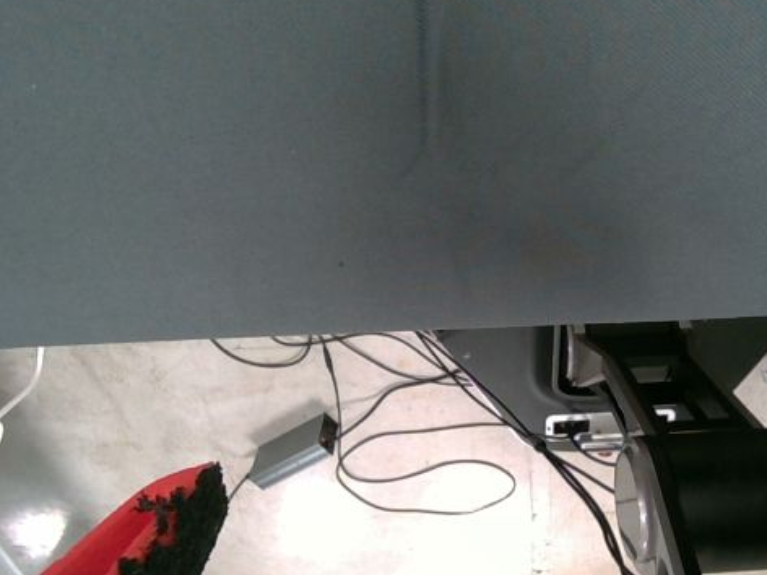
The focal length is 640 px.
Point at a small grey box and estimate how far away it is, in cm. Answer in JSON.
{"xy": [307, 444], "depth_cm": 143.6}
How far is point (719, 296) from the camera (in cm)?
23.7
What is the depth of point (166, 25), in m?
0.175
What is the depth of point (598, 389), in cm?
92.6
